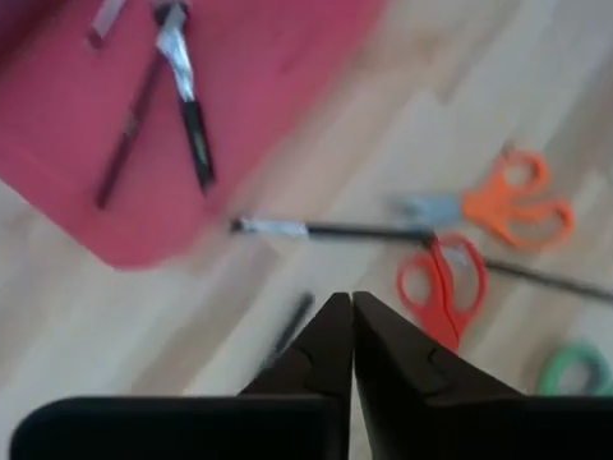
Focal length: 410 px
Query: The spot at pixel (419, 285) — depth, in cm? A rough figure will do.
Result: 26 centimeters
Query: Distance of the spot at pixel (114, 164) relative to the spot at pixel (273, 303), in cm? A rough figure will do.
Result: 14 centimeters
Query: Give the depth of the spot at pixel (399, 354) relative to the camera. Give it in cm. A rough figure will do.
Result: 7 centimeters
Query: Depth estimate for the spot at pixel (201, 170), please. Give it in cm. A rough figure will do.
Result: 27 centimeters
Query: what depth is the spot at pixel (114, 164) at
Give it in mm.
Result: 268 millimeters
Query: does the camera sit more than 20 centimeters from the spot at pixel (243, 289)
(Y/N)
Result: Y
